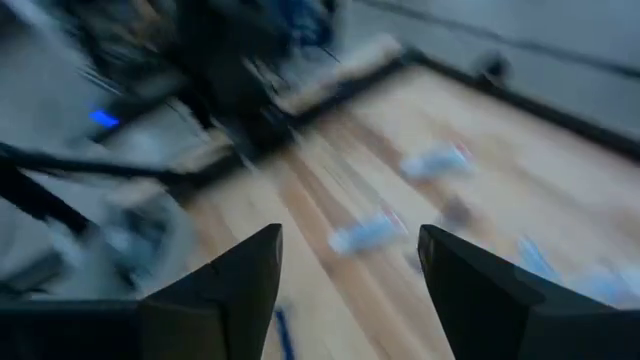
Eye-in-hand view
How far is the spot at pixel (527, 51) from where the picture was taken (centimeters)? Approximately 216.2 cm.
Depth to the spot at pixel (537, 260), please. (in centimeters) Approximately 36.3 cm.
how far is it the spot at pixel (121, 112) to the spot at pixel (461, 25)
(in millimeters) Approximately 2615 mm.
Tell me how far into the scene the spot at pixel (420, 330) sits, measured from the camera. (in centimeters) Approximately 35.4 cm.
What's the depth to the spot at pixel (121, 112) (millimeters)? Approximately 867 mm.
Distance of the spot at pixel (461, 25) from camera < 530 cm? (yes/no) Yes.
